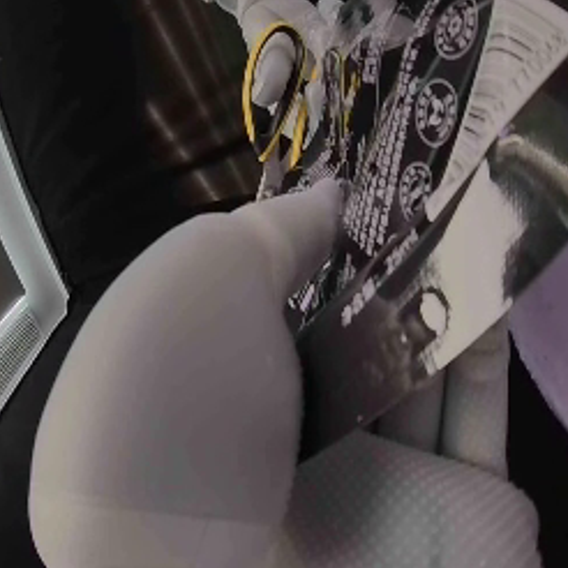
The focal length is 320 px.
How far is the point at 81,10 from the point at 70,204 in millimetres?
694

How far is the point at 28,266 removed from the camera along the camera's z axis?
45.92 inches

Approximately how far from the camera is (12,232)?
3.538 feet

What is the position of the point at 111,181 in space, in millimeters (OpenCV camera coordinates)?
(-748, -356, 1212)

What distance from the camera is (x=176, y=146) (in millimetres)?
1176

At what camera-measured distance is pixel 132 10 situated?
0.930 metres

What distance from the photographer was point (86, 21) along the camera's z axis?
91.7 centimetres

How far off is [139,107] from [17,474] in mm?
1172

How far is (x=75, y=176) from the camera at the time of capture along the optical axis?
1.178 m

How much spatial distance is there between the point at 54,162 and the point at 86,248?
36.6 cm

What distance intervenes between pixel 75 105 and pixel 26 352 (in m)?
0.908

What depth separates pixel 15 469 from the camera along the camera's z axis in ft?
2.422

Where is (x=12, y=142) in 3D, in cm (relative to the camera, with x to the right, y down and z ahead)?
(-122.5, -50.5, 103.7)

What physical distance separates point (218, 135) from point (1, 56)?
3.471 ft

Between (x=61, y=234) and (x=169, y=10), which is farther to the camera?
(x=61, y=234)

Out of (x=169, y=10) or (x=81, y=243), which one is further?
(x=81, y=243)

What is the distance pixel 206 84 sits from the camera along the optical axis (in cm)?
107.4

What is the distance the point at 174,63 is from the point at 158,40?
99 mm

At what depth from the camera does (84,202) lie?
4.054ft

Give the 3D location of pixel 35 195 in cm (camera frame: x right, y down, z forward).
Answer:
(-117.5, -32.8, 118.1)
